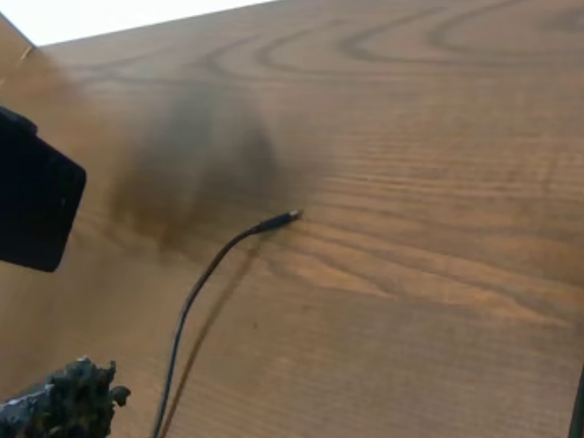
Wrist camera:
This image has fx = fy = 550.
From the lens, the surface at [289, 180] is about 43.4 cm away.
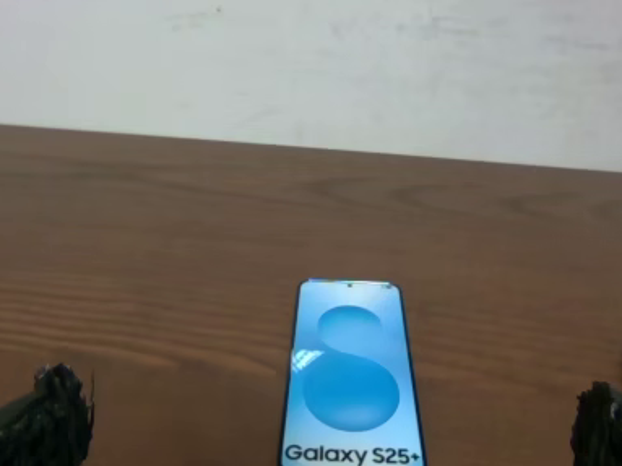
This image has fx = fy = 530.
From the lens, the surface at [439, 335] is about 35.3 cm away.
